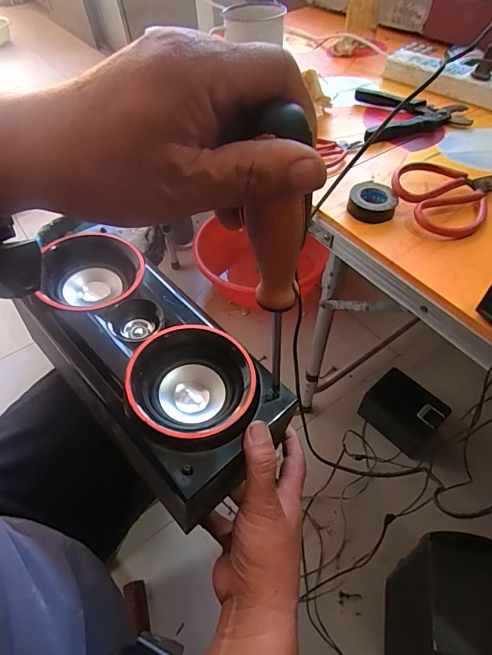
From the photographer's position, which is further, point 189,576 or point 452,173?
point 189,576

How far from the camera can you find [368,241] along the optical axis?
428 millimetres

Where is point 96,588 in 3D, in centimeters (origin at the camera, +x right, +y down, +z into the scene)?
(-11.6, 20.2, 30.9)

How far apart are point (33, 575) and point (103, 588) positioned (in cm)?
10.1

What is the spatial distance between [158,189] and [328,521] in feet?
2.45

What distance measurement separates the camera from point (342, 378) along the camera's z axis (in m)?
0.89

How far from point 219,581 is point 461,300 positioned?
0.32m

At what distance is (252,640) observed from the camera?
0.25 metres

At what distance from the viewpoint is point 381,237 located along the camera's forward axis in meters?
0.43

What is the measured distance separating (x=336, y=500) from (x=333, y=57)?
836 mm

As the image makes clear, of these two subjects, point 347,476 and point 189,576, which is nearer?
point 189,576

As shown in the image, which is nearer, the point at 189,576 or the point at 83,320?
the point at 83,320

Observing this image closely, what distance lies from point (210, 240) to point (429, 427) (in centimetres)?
74.8

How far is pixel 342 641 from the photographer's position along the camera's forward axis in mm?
633

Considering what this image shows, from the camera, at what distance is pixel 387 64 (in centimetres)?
66.3

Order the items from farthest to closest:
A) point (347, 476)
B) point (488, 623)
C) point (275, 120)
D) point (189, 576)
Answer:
1. point (347, 476)
2. point (189, 576)
3. point (488, 623)
4. point (275, 120)

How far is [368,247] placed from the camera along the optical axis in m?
0.42

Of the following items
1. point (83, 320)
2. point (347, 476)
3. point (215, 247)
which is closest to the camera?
point (83, 320)

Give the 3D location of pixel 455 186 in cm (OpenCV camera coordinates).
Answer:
(24.1, -16.2, 45.9)

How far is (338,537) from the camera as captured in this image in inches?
28.93

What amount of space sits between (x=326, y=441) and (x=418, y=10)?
84.9cm

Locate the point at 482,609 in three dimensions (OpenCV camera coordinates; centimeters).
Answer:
(24.7, 29.5, 41.8)

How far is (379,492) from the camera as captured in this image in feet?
2.56
